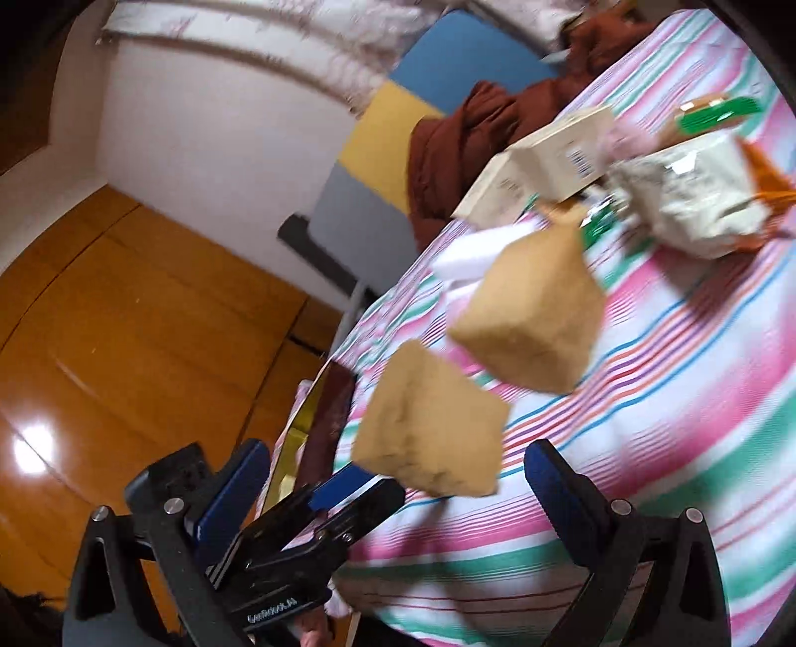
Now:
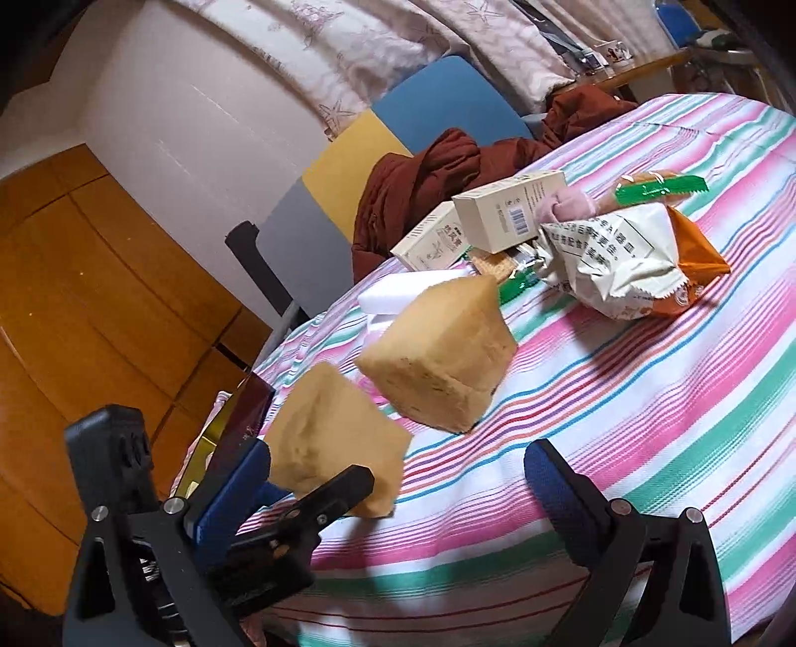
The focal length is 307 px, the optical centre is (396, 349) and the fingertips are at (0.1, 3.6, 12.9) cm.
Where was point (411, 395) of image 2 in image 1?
[511, 362]
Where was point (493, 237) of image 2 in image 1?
[558, 184]
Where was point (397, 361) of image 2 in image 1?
[492, 330]
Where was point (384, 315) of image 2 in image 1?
[462, 280]
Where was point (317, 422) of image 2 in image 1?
[412, 405]
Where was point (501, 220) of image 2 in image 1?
[561, 166]
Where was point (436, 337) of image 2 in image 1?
[530, 298]
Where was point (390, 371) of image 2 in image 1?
[486, 341]
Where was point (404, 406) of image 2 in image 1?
[503, 374]
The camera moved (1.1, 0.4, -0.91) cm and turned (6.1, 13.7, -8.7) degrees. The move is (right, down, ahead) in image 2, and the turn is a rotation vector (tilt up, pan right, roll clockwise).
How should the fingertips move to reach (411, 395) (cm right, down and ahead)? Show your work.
Same point in image 1: (511, 362)
Lens distortion: too large to triangulate
Depth ≈ 17.3 cm
Right of the camera = (x - centre x) · depth / focal length = (411 - 396) · 17.3 / 307 = 0.8 cm
Down from the camera = (y - centre y) · depth / focal length = (395 - 349) · 17.3 / 307 = 2.6 cm
From the fingertips = (right, down, depth) - fingertips = (0.8, 2.6, 17.3) - (0.1, 3.6, 12.9) = (0.7, -1.0, 4.4) cm
Would closing now pinch that exact spot? no
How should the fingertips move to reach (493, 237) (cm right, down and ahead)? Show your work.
Same point in image 1: (558, 184)
Lens distortion: too large to triangulate
Depth ≈ 22.6 cm
Right of the camera ≈ 7.8 cm
Down from the camera ≈ -9.0 cm
From the fingertips = (right, down, depth) - fingertips = (7.8, -9.0, 22.6) - (0.1, 3.6, 12.9) = (7.7, -12.6, 9.7) cm
Would closing now pinch that exact spot? no
